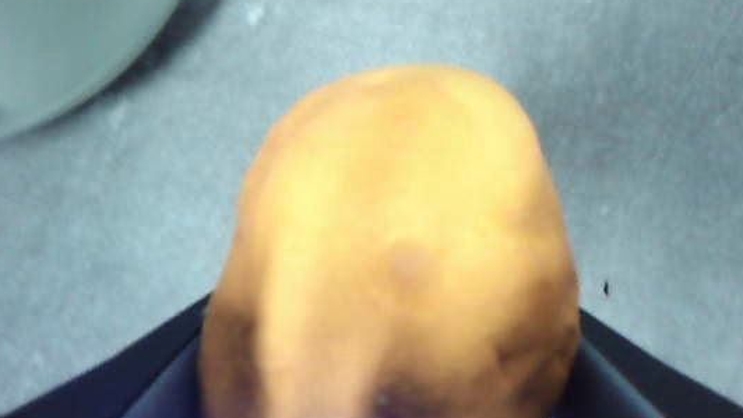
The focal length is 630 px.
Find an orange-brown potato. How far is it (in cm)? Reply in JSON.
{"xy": [393, 267], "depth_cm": 8.1}
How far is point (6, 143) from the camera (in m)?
0.31
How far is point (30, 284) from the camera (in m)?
0.30
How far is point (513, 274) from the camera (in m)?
0.08
